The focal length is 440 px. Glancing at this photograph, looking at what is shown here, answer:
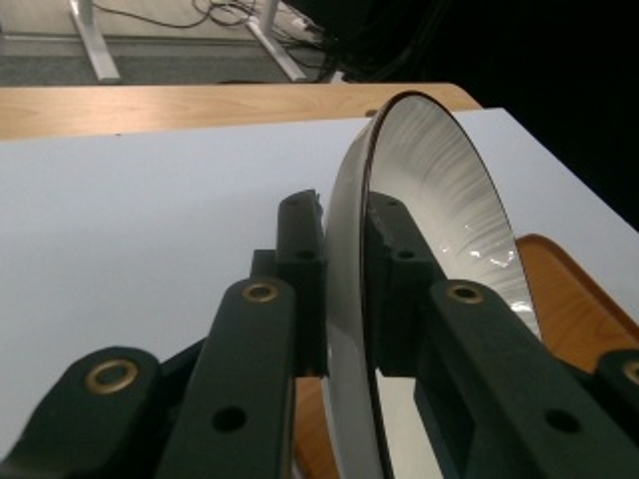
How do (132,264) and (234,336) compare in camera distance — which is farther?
(132,264)

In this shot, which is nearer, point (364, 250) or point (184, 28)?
point (364, 250)

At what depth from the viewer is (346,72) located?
1958 mm

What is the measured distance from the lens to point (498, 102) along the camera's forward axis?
142.4 centimetres

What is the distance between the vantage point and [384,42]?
1767 millimetres

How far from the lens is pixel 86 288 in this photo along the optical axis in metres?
0.27

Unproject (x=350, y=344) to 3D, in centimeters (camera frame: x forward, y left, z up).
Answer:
(8.7, -0.6, -2.1)

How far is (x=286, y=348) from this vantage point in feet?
0.21

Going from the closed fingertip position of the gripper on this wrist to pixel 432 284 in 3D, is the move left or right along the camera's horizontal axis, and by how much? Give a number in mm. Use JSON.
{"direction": "right", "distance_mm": 20}

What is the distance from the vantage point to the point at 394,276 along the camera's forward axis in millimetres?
83

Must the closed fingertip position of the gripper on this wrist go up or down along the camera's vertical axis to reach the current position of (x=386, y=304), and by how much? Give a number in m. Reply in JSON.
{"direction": "down", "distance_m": 0.017}

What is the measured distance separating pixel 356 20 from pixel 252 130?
1649 millimetres

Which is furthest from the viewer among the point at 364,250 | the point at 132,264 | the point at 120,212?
the point at 120,212

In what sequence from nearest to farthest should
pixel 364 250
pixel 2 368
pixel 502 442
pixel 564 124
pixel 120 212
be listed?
pixel 502 442
pixel 364 250
pixel 2 368
pixel 120 212
pixel 564 124

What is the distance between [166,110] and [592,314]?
481 mm

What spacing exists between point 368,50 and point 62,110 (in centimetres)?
167.3

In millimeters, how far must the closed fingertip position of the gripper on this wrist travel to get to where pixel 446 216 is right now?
108

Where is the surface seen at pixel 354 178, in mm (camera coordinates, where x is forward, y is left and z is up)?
(106, -8, 15)

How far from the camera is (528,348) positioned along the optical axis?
63mm

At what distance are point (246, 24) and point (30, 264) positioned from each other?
6.493 feet

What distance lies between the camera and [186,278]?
11.97 inches

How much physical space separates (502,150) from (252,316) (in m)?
0.61

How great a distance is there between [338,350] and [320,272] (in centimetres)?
1.7

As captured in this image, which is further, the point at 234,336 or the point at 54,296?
the point at 54,296

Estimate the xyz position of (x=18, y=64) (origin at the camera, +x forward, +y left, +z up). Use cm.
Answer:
(133.3, 94.7, 55.1)

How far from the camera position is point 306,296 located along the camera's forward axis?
86 mm

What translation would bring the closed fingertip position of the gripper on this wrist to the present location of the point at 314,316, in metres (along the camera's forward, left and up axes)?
(-0.021, 0.003, -0.020)
